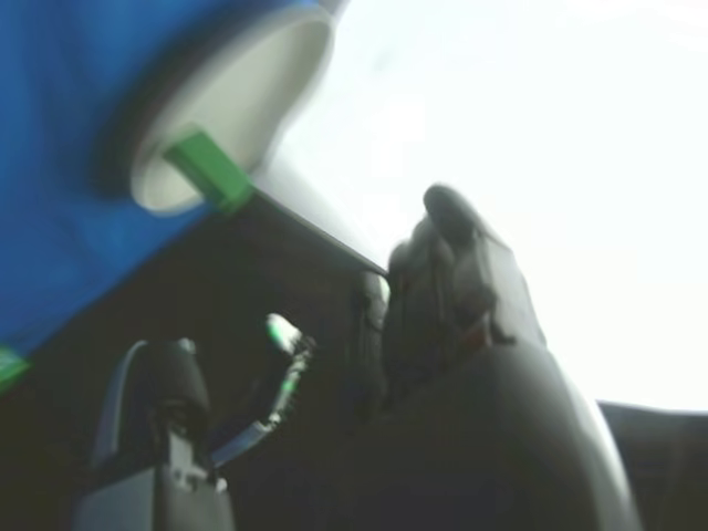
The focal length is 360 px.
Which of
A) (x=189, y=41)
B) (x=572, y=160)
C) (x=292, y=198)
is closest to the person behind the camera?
(x=189, y=41)

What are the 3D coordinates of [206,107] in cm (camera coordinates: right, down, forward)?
(-14.1, -14.3, 29.8)

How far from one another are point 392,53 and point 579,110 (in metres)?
0.21

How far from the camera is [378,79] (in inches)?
16.59

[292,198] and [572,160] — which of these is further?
[292,198]

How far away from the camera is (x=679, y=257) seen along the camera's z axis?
0.45m

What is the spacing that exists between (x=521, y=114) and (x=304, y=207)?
33.7cm

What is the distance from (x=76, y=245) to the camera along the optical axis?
0.29 m

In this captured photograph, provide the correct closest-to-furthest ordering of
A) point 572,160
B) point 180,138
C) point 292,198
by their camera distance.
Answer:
point 180,138 < point 572,160 < point 292,198

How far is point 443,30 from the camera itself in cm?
36.5

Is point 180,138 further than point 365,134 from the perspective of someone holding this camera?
No

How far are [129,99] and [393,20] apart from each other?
0.28m

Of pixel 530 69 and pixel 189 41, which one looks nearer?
pixel 189 41

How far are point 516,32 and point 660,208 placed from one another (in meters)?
0.26

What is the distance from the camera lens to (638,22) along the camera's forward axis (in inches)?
12.12

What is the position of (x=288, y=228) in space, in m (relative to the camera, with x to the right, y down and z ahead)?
(-0.130, -0.078, 0.521)

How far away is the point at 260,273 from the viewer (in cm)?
51.1

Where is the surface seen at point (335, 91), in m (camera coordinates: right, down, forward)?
(-0.053, -0.236, 0.449)

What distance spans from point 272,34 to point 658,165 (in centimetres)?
40.1

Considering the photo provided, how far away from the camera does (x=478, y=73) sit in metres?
0.38

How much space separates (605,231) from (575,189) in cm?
7.3

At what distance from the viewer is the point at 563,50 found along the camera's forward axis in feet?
1.13

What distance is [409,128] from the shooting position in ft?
1.48
